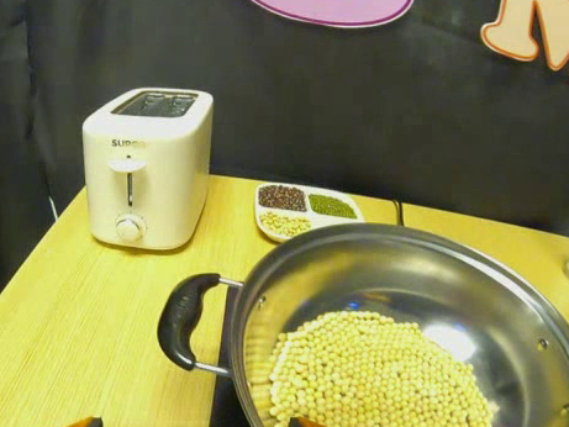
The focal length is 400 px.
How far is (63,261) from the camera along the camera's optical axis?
1.184 feet

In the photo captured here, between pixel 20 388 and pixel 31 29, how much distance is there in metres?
0.550

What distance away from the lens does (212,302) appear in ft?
1.177

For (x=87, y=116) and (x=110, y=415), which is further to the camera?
(x=87, y=116)

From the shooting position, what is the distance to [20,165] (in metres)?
0.519

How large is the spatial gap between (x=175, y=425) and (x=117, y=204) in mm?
239

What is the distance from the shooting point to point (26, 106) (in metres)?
0.493

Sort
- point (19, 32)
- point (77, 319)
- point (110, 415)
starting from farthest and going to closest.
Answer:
point (19, 32) > point (77, 319) > point (110, 415)

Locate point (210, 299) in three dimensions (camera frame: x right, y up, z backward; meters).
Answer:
(-0.069, -0.093, -0.362)

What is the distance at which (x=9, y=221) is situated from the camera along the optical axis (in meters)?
0.522

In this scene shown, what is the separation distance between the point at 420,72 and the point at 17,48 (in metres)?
0.588

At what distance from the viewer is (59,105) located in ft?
1.685

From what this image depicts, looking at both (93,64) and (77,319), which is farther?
(93,64)

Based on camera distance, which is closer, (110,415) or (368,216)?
(110,415)

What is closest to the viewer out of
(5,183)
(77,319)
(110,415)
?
(110,415)

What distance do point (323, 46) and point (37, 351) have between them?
1.790ft

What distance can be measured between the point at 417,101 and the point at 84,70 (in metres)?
0.498

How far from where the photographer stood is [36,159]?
0.544 meters

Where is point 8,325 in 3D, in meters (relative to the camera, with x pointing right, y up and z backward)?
(-0.235, -0.106, -0.266)

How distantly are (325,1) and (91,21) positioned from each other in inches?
13.09

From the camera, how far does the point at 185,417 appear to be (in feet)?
0.770

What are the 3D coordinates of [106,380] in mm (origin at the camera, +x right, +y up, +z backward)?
(-129, -142, -247)

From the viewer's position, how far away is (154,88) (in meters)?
0.502
